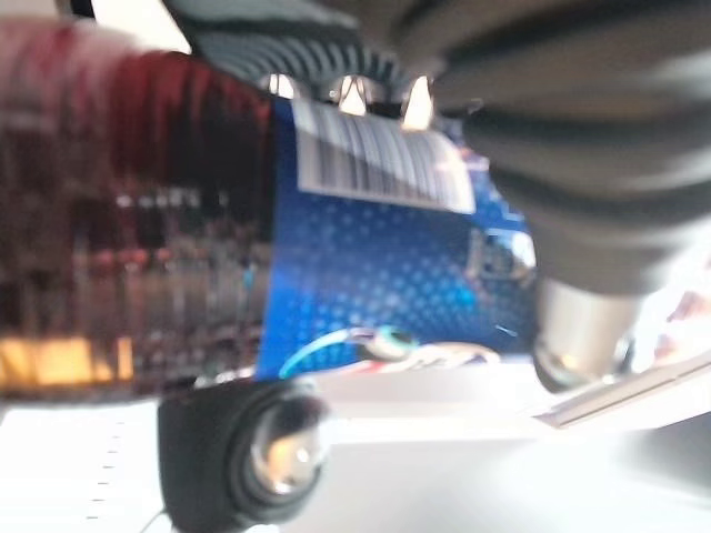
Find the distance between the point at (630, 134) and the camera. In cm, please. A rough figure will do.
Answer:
I'd estimate 5cm.
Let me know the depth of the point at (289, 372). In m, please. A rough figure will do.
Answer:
0.07m from the camera.
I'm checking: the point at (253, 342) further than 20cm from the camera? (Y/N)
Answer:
N.
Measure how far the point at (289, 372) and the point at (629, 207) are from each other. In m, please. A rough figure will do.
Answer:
Roughly 0.07m.
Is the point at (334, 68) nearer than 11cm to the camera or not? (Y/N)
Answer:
Y.
